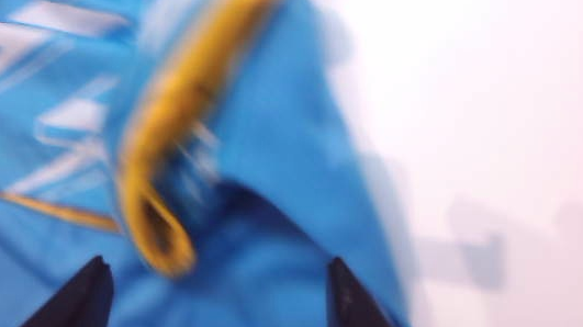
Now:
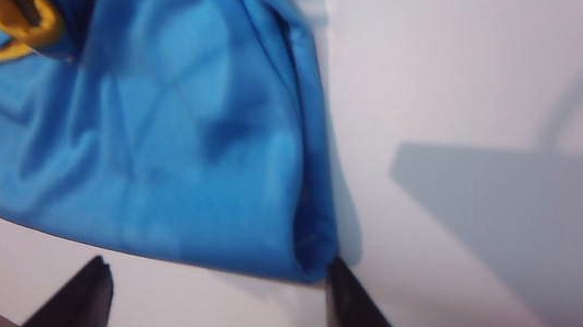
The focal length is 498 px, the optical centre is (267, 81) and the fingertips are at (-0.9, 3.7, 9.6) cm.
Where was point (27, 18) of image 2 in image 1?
[160, 241]
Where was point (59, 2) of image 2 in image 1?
[197, 241]
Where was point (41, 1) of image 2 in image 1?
[184, 240]
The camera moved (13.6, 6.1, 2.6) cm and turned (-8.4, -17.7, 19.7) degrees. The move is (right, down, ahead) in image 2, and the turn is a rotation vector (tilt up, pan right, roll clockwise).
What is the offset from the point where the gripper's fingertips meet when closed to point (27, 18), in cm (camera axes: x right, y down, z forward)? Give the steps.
Match in image 1: (160, 241)
Lens distortion: small
With the camera's turn undone = (160, 241) rotated by (8.4, 17.7, -19.7) degrees = (359, 164)
Disparity in x = 359 - 27 = 332 px
Pixels from centre = 359 - 267 = 92 px
Depth = (focal length · move right - pixels from centre · move ahead) / disparity = (498 · 13.6 - 92 · 2.6) / 332 = (6772.8 - 239.2) / 332 = 6533.6 / 332 = 19.7 cm
Right of the camera = (x - centre x) · depth / focal length = (27 - 267) · 19.7 / 498 = -9.5 cm
Down from the camera = (y - centre y) · depth / focal length = (18 - 81) · 19.7 / 498 = -2.5 cm
Offset = (right, down, depth) - fingertips = (-9.5, -2.5, 19.7) - (-0.9, 3.7, 9.6) = (-8.6, -6.2, 10.1) cm
Between the fingers? no
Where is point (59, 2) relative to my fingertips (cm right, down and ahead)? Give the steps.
Match in image 1: (197, 241)
Lens distortion: small
With the camera's turn undone = (197, 241) rotated by (8.4, 17.7, -19.7) degrees = (394, 154)
Disparity in x = 394 - 59 = 335 px
Pixels from centre = 394 - 267 = 127 px
Depth = (focal length · move right - pixels from centre · move ahead) / disparity = (498 · 13.6 - 127 · 2.6) / 335 = (6772.8 - 330.2) / 335 = 6442.6 / 335 = 19.2 cm
Right of the camera = (x - centre x) · depth / focal length = (59 - 267) · 19.2 / 498 = -8.0 cm
Down from the camera = (y - centre y) · depth / focal length = (2 - 81) · 19.2 / 498 = -3.0 cm
Offset = (right, down, depth) - fingertips = (-8.0, -3.0, 19.2) - (-0.9, 3.7, 9.6) = (-7.1, -6.7, 9.6) cm
Between the fingers? no
